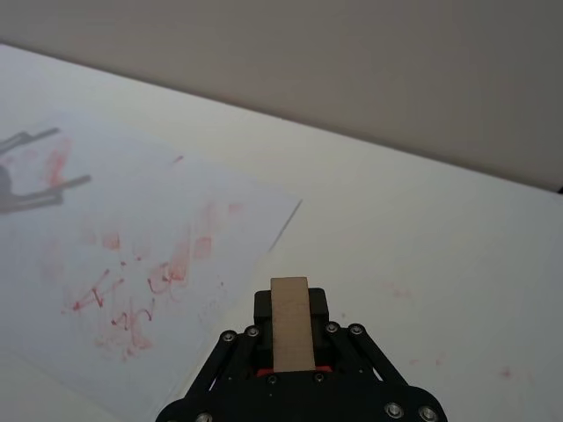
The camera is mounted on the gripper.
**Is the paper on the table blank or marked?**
Marked with red smudges

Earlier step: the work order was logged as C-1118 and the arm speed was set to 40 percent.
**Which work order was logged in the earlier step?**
The work order logged was C-1118.

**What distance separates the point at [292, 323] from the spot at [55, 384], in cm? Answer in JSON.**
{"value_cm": 18.1}

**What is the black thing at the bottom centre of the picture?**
It is the robot's gripper, seen from the wrist camera.

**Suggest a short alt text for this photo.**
Robot gripper over a white table with red-smudged paper

